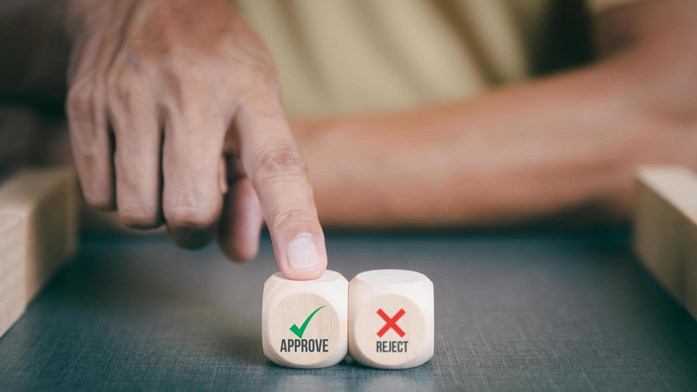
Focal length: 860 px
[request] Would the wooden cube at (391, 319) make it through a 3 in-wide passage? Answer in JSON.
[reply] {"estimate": true}
